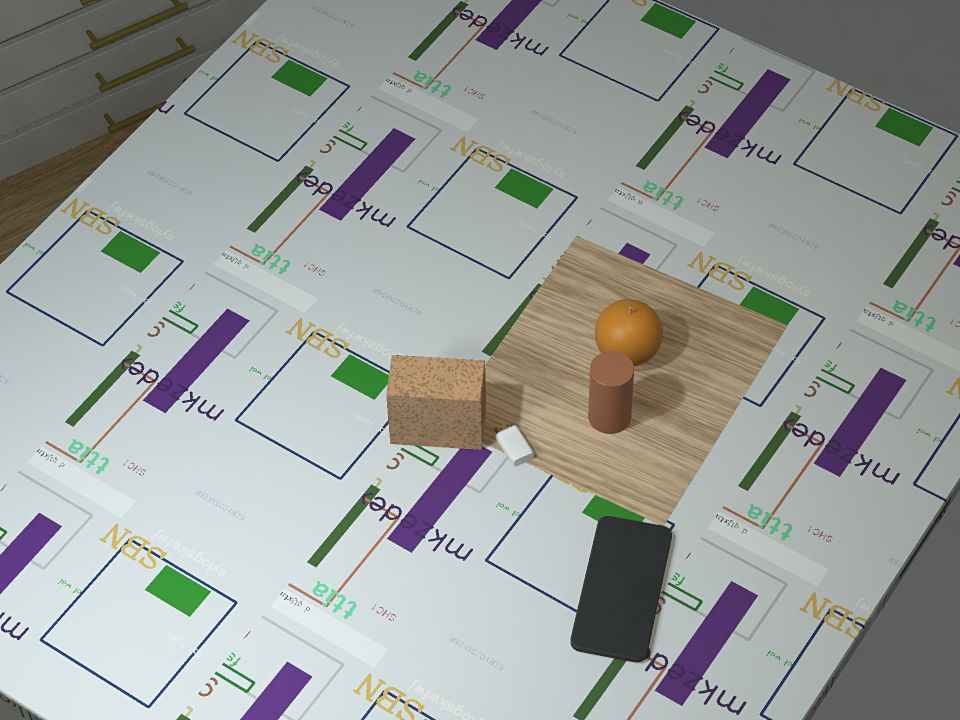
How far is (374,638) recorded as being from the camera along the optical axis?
2256 mm

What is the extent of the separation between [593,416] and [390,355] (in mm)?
234

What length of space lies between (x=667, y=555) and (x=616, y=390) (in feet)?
0.57

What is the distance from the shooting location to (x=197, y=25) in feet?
11.52

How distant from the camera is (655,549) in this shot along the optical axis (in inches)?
90.64

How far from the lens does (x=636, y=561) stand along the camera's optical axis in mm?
2294

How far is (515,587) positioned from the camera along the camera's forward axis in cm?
228.8

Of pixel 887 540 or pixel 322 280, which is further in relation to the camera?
pixel 322 280

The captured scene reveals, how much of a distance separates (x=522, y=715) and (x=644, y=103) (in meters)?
0.80

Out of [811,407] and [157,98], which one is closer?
[811,407]

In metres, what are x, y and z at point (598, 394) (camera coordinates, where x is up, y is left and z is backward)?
(-0.035, -0.120, -2.348)

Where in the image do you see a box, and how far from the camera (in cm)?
(436, 402), 232.6 cm

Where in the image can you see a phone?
(621, 589)

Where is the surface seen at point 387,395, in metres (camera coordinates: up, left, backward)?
(-0.036, 0.093, -2.324)

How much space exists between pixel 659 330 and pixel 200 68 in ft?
2.21

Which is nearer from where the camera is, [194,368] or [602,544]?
[602,544]

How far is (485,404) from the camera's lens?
2.40m

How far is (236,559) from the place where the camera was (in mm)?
2313

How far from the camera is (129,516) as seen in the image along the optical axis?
7.696 feet
